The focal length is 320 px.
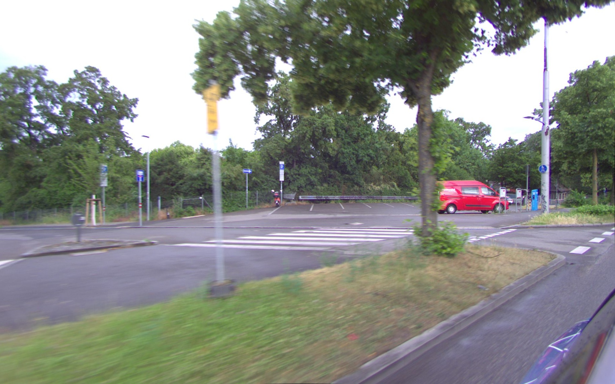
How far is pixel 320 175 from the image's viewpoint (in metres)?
32.2

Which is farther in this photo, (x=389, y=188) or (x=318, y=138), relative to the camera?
(x=389, y=188)

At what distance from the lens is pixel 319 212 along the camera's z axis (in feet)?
67.8

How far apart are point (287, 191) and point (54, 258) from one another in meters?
20.8

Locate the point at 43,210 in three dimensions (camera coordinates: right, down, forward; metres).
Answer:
(-27.37, 2.29, 33.53)

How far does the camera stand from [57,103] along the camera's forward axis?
36.2m

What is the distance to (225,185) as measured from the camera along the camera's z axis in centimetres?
2883

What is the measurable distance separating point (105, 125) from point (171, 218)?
16750 mm

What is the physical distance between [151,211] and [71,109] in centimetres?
1646

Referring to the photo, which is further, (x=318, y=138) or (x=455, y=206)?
(x=318, y=138)

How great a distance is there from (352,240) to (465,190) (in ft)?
50.3

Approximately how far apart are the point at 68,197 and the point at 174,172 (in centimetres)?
1341

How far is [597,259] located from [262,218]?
1415 cm

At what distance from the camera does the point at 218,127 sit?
4.32 m

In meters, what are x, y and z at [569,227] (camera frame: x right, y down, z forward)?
(11.24, 1.61, 13.46)

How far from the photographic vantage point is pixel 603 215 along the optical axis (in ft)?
58.5

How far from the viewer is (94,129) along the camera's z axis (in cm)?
3089

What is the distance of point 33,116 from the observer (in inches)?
1401

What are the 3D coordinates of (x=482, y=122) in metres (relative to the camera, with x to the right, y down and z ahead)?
(37.89, -13.51, 67.16)

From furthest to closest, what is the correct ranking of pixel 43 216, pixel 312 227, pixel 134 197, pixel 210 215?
1. pixel 43 216
2. pixel 134 197
3. pixel 210 215
4. pixel 312 227

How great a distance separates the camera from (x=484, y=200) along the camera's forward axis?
22073 millimetres

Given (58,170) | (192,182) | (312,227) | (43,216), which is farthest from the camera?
(58,170)

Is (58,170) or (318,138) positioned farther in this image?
(58,170)
